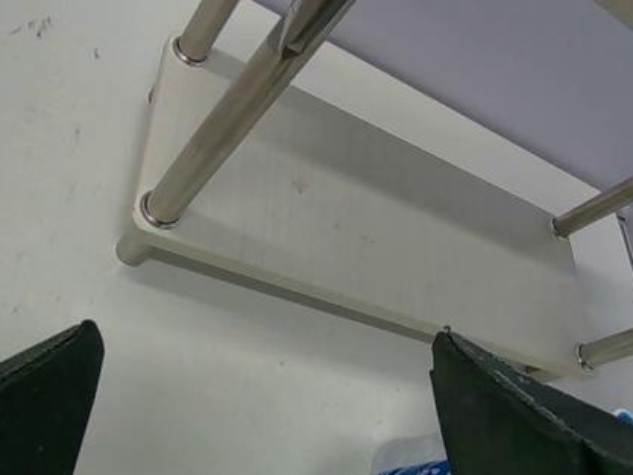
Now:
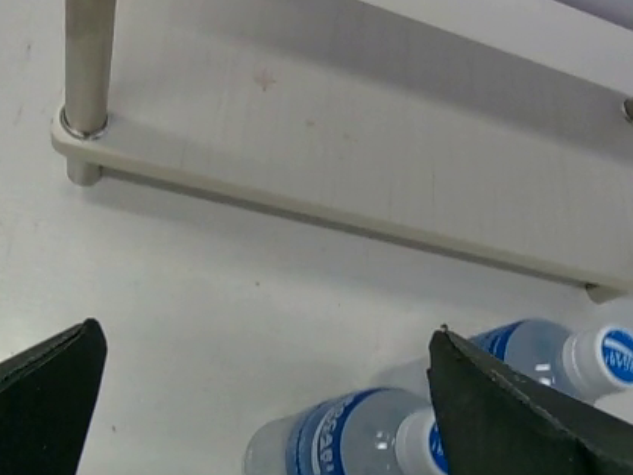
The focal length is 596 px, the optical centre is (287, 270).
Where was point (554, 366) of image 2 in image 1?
hidden
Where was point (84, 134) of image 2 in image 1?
[159, 222]
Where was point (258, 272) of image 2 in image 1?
[282, 352]
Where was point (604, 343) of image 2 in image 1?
hidden
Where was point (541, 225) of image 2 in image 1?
[506, 320]
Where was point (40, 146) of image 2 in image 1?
[91, 225]
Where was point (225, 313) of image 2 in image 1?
[257, 390]
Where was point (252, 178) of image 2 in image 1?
[297, 271]
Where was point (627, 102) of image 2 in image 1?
[555, 221]
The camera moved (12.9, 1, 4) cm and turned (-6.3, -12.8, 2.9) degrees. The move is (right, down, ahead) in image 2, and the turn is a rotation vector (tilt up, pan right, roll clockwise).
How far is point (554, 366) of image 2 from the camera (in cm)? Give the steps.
Match in image 1: hidden, so can't triangulate
Depth ≈ 28.3 cm
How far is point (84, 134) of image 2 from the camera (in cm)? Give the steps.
Match in image 1: (159, 222)
Lens distortion: small
Without the rotation = (159, 222) rotated by (6.3, 12.8, -2.9) degrees = (289, 160)
Disparity in x = 289 − 84 = 205 px
Pixels from centre = 289 − 287 = 2 px
Depth = (focal length × move right − pixels from centre × move ahead) ÷ disparity = (596 × 12.9 − 2 × 4) ÷ 205 = (7688.4 − 8) ÷ 205 = 7680.4 ÷ 205 = 37.5 cm
